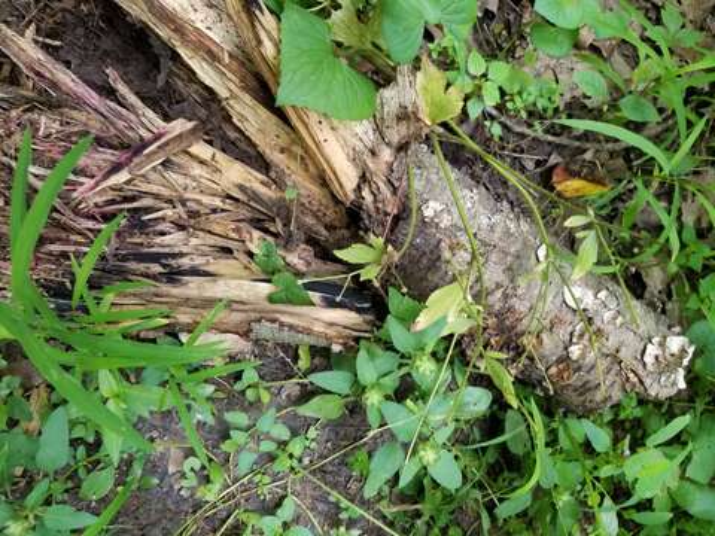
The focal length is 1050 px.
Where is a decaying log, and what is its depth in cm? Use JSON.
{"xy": [539, 298], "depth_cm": 106.3}
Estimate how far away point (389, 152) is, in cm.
99.2
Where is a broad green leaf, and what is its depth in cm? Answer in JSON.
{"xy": [39, 222], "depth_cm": 81.4}
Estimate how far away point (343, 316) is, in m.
1.07
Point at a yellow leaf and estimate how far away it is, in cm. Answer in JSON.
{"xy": [437, 94], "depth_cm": 97.0}
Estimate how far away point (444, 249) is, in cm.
102.9
